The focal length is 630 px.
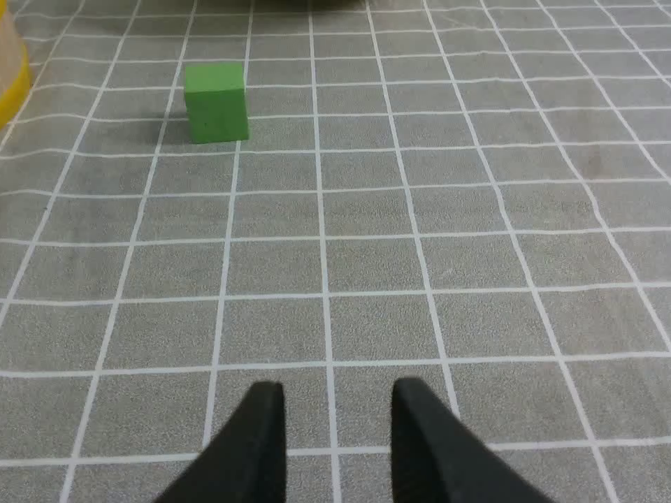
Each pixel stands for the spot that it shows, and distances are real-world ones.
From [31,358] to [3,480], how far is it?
5.7 cm

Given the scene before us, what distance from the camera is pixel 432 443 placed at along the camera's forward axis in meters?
0.090

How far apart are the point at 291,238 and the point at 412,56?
22.3 cm

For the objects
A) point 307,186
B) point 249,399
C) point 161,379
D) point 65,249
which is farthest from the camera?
point 307,186

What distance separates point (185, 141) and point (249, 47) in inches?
5.31

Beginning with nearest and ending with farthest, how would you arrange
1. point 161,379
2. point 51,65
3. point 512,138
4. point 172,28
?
point 161,379, point 512,138, point 51,65, point 172,28

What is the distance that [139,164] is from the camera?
1.230 feet

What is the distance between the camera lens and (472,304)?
29.7 centimetres

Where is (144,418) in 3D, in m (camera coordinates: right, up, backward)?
(-0.076, -0.066, -0.247)

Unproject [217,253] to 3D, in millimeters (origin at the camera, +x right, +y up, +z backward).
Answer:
(-60, -1, -320)

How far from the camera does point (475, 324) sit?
0.942ft

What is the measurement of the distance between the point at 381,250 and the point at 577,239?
0.331ft

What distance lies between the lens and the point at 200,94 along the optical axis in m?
0.371

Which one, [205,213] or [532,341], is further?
[205,213]

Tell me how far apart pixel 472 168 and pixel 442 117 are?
6.0cm

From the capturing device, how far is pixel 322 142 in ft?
1.296

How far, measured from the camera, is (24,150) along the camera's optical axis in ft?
1.255

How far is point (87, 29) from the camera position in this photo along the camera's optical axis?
510 mm

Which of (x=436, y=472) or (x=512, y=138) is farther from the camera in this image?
(x=512, y=138)

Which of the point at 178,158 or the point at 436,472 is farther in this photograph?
the point at 178,158

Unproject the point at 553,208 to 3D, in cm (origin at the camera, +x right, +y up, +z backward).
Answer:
(11.8, 2.3, -35.0)

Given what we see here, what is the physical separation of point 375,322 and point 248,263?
0.072 meters

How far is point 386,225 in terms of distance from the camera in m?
0.338
